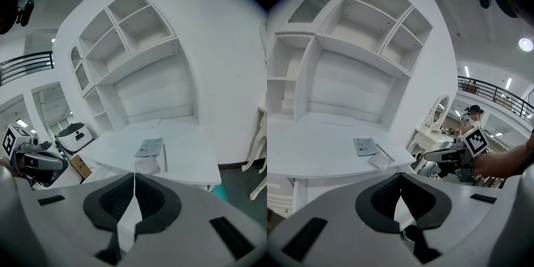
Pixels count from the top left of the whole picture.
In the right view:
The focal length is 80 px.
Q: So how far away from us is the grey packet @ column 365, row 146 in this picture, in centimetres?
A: 39.1 cm, roughly.
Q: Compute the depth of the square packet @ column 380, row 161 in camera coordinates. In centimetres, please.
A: Approximately 33.0 cm.
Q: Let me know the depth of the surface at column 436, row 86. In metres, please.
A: Around 1.131 m.
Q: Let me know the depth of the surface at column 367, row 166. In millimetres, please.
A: Approximately 289 mm.
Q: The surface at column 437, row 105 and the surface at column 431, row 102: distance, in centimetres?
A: Roughly 16.7 cm.
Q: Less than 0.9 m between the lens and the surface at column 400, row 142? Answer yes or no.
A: No
